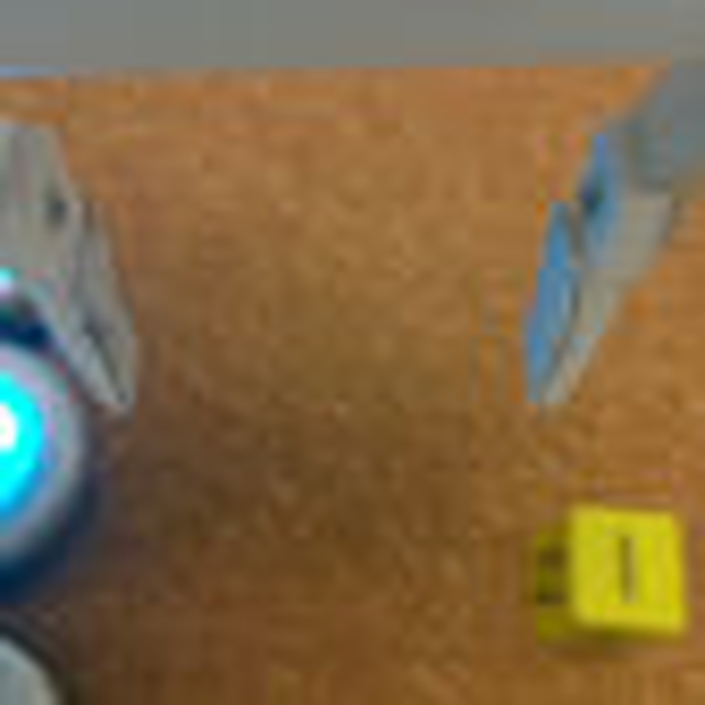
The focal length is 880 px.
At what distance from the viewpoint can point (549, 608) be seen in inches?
10.77

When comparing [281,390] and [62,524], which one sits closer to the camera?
[62,524]

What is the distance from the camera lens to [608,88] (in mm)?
391

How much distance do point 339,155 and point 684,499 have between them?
182 mm

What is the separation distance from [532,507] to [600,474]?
0.029m

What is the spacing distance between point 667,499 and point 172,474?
0.172 meters

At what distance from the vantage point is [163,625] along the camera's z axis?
0.263m

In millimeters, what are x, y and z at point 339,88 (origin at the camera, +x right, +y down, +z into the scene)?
(-9, -108, 361)

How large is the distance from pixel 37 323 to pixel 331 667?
0.454 feet

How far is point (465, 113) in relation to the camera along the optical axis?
1.212 feet

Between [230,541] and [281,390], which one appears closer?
[230,541]

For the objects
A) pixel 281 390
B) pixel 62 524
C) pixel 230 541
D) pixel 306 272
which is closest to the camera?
pixel 62 524

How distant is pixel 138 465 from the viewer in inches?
11.09

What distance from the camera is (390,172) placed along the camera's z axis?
350 millimetres

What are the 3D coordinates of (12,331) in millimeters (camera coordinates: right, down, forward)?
(-106, -7, 272)

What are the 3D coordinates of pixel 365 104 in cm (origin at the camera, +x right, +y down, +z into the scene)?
(0.2, -10.1, 36.0)

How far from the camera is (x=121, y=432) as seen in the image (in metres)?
0.285

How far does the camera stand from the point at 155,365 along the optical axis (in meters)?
0.297

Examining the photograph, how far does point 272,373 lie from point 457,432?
2.66 inches

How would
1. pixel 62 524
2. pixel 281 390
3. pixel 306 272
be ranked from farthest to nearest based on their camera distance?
1. pixel 306 272
2. pixel 281 390
3. pixel 62 524

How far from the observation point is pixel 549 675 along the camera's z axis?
279 millimetres
